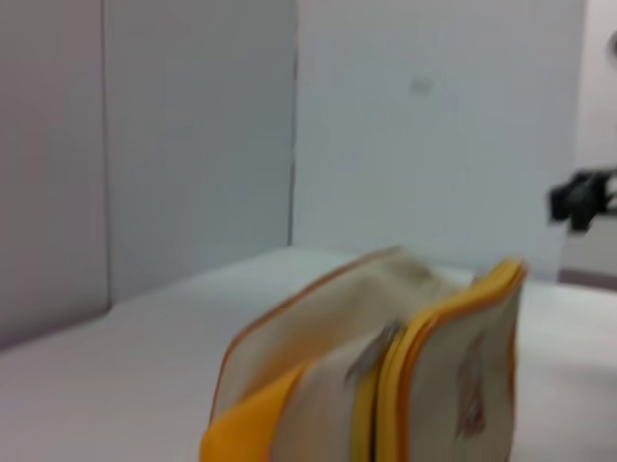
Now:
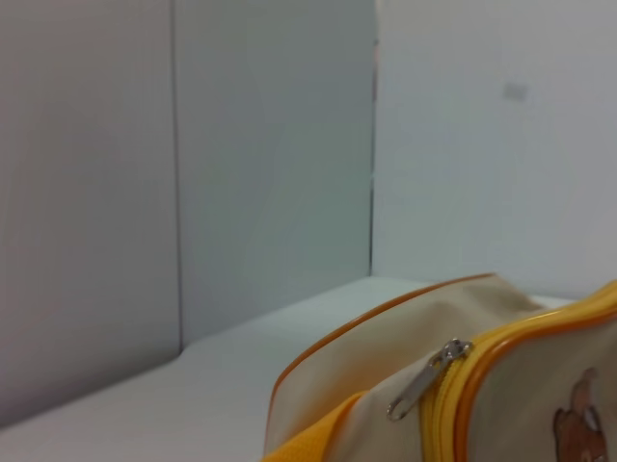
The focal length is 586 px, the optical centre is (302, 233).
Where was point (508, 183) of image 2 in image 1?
[418, 163]
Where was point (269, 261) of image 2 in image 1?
[195, 227]
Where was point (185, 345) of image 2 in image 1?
[113, 303]
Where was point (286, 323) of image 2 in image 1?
[211, 287]
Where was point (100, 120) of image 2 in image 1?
[35, 83]
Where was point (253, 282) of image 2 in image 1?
[179, 247]
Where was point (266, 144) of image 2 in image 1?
[196, 115]
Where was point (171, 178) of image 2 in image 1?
[102, 143]
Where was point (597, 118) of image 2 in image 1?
[497, 108]
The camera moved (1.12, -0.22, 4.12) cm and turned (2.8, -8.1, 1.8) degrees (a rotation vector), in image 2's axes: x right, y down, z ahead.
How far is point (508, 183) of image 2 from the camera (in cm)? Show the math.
Match in image 1: (418, 163)
Lens distortion: small
With the camera's turn undone = (418, 163) rotated by (-2.8, 8.1, -1.8) degrees = (504, 185)
Parallax in x = 504 − 508 = -4 px, too small to triangulate
Estimated depth ≈ 76.8 cm
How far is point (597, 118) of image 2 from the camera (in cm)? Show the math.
Match in image 1: (497, 108)
Lens distortion: small
With the camera's turn undone = (497, 108) rotated by (-2.8, 8.1, -1.8) degrees = (588, 124)
Parallax in x = 588 − 597 = -9 px, too small to triangulate
Estimated depth ≈ 70.5 cm
